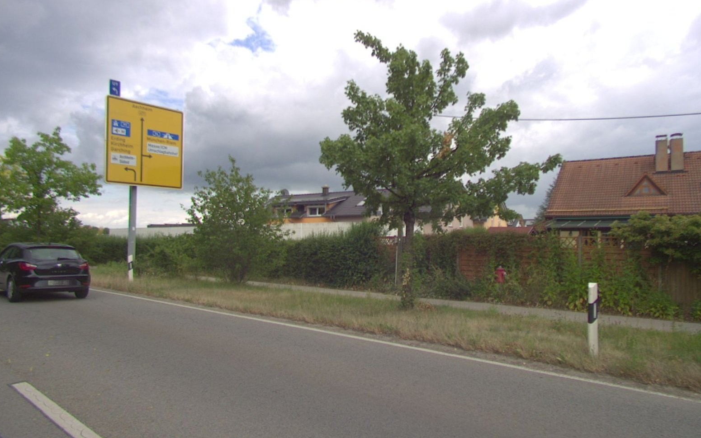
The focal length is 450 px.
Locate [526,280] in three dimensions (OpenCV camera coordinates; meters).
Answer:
(5.33, 1.82, 13.50)

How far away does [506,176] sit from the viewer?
9.16 m

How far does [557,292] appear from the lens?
12.3m

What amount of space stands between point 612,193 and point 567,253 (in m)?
20.0

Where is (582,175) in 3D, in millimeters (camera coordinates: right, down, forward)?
(16748, -3037, 32353)

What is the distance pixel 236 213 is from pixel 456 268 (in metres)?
7.38

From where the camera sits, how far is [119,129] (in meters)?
19.3

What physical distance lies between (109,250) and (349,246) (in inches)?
866

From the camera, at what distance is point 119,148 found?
63.0 feet

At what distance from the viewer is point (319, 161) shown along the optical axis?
9504 millimetres

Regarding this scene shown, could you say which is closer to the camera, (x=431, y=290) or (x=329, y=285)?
(x=431, y=290)

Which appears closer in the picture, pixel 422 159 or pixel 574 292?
pixel 422 159

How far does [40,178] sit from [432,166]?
25.2 m

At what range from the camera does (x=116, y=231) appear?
33.1 metres

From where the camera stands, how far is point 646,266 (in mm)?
11590

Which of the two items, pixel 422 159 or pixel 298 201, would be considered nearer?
pixel 422 159

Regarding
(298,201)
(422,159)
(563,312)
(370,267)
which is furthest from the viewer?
(298,201)

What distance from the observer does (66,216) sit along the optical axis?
23309mm

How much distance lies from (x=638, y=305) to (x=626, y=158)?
25997mm

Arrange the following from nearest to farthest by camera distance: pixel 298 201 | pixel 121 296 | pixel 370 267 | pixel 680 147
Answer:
1. pixel 121 296
2. pixel 370 267
3. pixel 680 147
4. pixel 298 201

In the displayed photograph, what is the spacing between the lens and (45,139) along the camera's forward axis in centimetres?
2551

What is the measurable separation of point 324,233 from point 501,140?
1137 centimetres

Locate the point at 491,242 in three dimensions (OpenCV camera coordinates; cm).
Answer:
(449, 73, 1428)
